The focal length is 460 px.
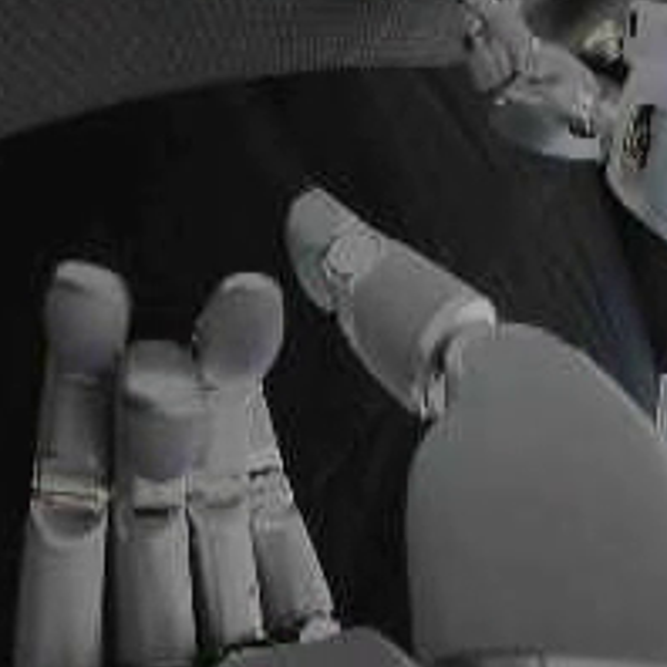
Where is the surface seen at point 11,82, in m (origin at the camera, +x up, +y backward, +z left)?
(0.109, -0.193, 0.170)

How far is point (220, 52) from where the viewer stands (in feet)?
1.034

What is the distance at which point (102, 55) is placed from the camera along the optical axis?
232 millimetres

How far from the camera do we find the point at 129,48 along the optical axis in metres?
0.244

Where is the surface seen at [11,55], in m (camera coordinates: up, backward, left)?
(0.113, -0.179, 0.160)

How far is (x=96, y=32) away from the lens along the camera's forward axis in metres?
0.211

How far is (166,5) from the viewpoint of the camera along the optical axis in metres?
0.231

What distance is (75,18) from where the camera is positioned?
192 mm

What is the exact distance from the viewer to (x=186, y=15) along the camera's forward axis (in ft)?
0.830

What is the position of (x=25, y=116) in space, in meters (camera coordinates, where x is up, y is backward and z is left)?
(0.106, -0.224, 0.182)

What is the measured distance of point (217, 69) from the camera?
1.097 feet

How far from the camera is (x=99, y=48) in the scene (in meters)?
0.225
